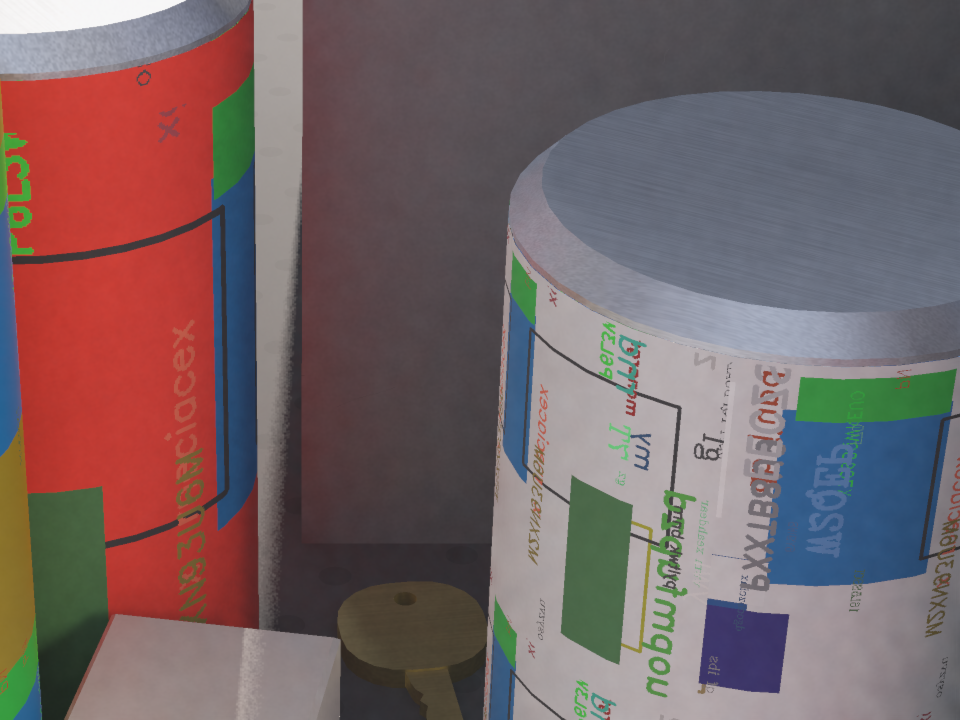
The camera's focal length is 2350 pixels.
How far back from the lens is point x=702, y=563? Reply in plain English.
The scene depth at point x=702, y=563 is 28.9 cm.
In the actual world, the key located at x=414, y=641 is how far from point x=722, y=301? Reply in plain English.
The actual distance between the key located at x=414, y=641 and point x=722, y=301 is close to 13.5 cm.
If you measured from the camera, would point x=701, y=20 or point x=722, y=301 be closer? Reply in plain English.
The nearer to the camera, of point x=701, y=20 and point x=722, y=301, is point x=722, y=301.
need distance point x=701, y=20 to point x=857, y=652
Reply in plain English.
The actual distance between point x=701, y=20 and point x=857, y=652 is close to 12.5 cm.
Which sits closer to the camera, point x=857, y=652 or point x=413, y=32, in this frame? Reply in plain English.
Between point x=857, y=652 and point x=413, y=32, the one closer to the camera is point x=857, y=652.
